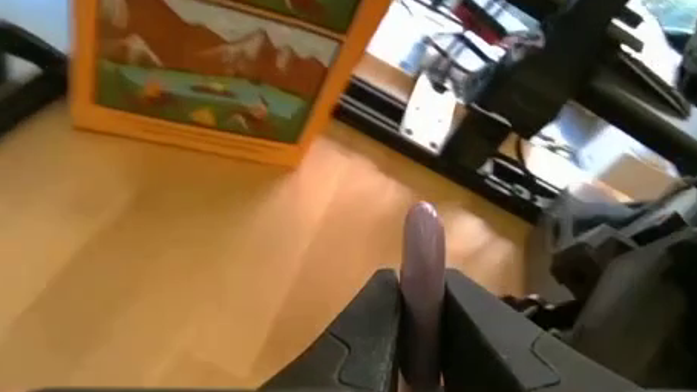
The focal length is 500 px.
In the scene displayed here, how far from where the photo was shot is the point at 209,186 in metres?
0.422

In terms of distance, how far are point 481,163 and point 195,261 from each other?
33.1 centimetres

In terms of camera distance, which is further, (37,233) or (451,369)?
(37,233)

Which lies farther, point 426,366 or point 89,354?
point 89,354

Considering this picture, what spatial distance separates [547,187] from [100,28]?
485 mm

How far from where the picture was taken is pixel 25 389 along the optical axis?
276 millimetres

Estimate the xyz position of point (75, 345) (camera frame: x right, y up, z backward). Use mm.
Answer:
(-163, -90, -301)

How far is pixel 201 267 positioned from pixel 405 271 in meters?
0.304

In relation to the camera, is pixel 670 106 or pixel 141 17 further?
pixel 670 106

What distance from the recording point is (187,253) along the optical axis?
0.372 meters

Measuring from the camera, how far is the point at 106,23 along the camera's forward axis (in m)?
0.337

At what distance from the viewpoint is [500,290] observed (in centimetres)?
47.8

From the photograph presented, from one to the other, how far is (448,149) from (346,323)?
0.495m

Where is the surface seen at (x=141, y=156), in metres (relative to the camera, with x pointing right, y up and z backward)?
(-0.169, 0.032, -0.413)

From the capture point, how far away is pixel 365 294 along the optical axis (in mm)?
90

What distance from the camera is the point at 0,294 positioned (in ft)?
0.994

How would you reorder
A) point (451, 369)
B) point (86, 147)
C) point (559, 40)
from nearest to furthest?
1. point (451, 369)
2. point (86, 147)
3. point (559, 40)

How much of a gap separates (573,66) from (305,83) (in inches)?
9.96

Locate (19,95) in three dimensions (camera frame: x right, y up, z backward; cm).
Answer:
(-25.4, 7.7, -39.1)

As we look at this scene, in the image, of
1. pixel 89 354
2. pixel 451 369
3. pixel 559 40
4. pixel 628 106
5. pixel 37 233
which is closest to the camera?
pixel 451 369

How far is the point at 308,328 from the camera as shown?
1.215 feet

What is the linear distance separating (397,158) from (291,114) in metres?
0.167

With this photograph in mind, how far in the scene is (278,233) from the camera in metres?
0.417
